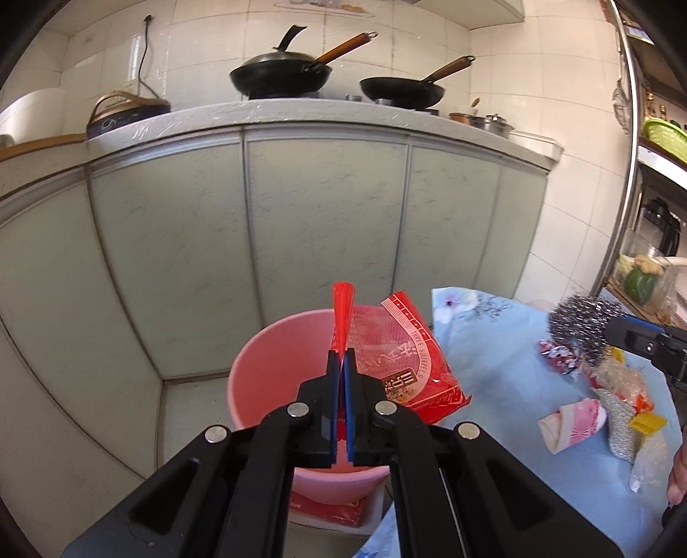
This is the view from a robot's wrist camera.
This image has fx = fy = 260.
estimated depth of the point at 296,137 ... 49 cm
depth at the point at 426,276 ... 84 cm
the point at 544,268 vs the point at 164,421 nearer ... The point at 164,421
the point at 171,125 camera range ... 36 cm
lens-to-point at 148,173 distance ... 40 cm
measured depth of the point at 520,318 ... 35 cm
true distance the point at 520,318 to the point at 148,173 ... 75 cm
